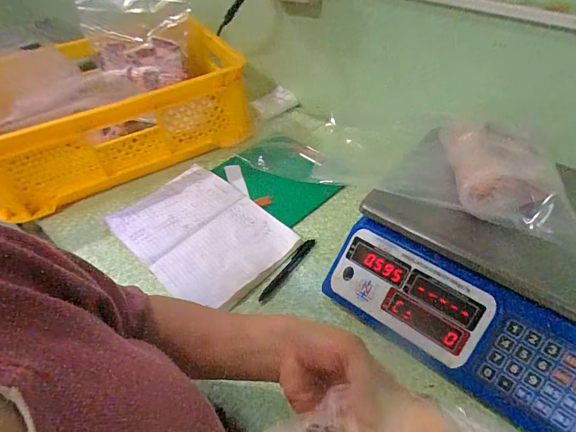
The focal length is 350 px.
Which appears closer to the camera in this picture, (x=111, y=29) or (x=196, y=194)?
(x=196, y=194)

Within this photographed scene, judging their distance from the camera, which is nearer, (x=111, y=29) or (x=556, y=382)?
(x=556, y=382)

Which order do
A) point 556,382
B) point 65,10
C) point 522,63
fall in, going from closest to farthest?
point 556,382 < point 522,63 < point 65,10

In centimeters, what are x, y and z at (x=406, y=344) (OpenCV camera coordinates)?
(14.3, 15.6, 41.7)

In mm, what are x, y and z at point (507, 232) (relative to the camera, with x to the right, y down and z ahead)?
(241, 18, 381)

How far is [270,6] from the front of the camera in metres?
0.671

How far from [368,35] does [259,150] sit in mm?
330

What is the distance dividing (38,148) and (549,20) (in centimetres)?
82.5

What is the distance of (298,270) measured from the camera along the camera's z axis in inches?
20.81

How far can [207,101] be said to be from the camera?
26.64 inches

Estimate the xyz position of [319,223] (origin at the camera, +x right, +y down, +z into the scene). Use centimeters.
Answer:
(5.3, 1.3, 59.4)

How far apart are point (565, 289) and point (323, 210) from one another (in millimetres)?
350

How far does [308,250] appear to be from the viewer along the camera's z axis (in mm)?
549

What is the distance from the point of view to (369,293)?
444 millimetres

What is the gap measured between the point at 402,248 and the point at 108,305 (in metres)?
0.322

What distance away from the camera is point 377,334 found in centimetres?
43.6

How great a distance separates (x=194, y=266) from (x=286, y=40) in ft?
1.796

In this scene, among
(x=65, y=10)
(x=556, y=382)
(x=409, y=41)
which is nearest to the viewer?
(x=556, y=382)

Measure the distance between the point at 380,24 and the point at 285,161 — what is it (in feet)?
1.068

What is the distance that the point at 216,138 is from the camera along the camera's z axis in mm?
722

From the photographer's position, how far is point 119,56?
79.0 centimetres

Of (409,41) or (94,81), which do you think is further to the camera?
(94,81)

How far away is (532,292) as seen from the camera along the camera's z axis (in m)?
0.360
